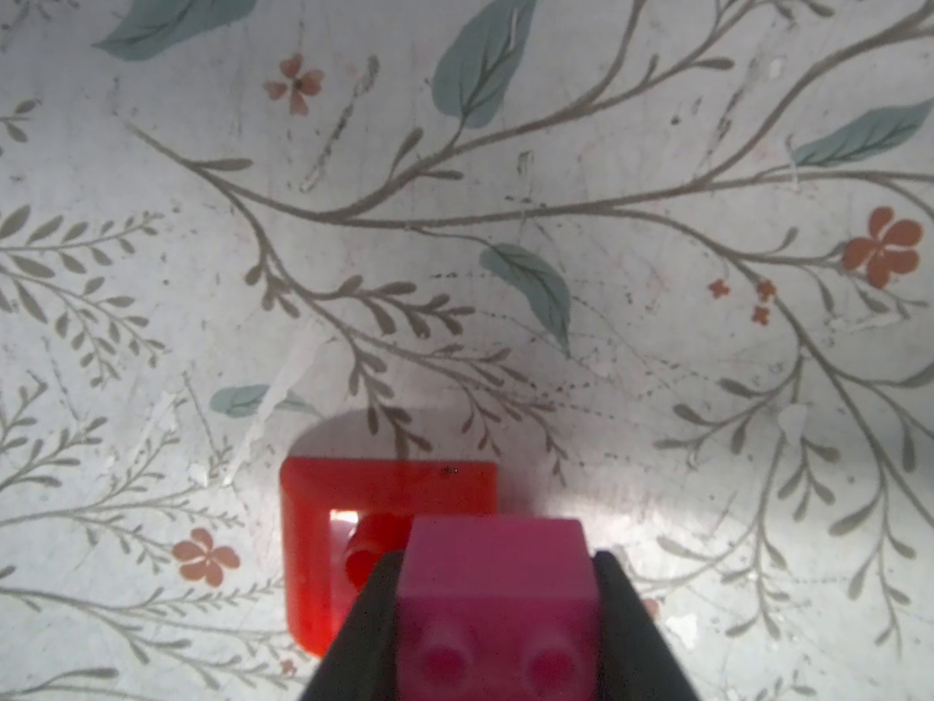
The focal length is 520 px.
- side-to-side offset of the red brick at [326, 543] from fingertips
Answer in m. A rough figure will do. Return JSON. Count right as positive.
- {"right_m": -0.03}
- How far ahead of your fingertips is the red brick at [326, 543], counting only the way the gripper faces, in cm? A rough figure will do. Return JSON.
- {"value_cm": 1}
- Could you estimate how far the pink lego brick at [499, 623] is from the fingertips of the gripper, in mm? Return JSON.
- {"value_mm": 20}
